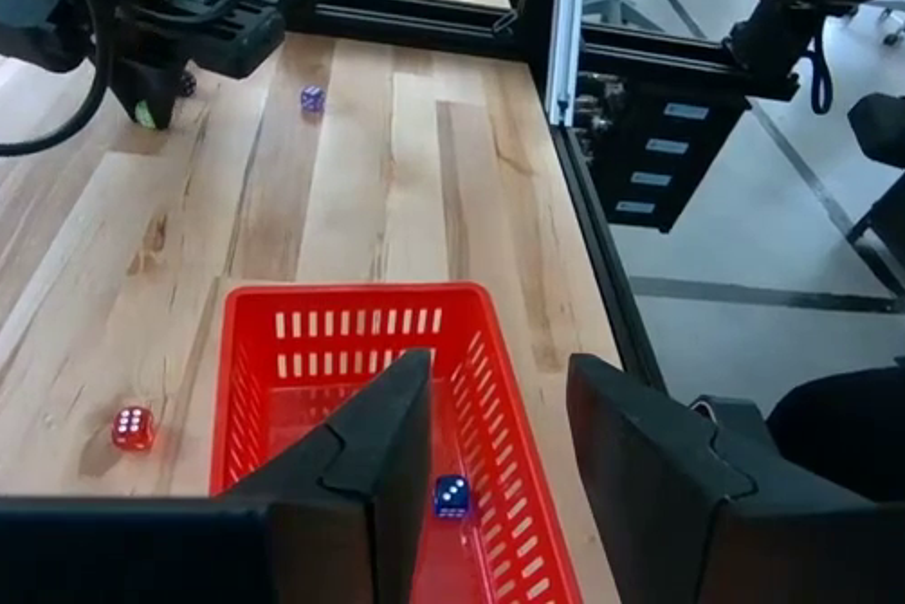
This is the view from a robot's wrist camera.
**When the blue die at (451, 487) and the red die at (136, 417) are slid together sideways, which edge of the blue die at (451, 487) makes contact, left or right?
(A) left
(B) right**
(A)

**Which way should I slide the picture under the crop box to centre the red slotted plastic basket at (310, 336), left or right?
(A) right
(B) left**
(A)

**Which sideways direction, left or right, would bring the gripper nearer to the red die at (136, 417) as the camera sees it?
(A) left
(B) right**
(A)

